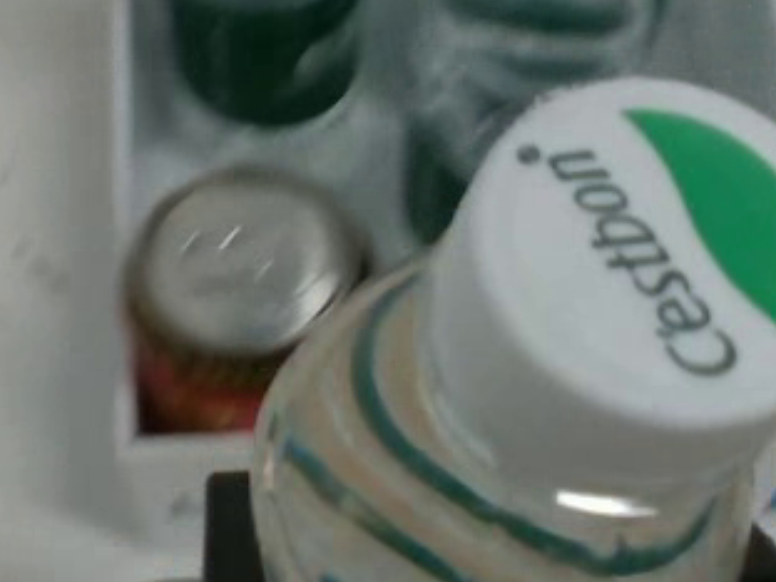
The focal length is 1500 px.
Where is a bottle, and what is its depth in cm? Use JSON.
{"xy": [513, 540], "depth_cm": 14.6}
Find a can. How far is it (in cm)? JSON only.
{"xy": [230, 304], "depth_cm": 35.6}
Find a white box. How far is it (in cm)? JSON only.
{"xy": [165, 468], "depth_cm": 38.8}
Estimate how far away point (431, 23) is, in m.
0.366
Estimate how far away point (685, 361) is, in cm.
12.6
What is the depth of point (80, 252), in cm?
49.6
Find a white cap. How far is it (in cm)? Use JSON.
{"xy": [655, 289], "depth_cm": 13.0}
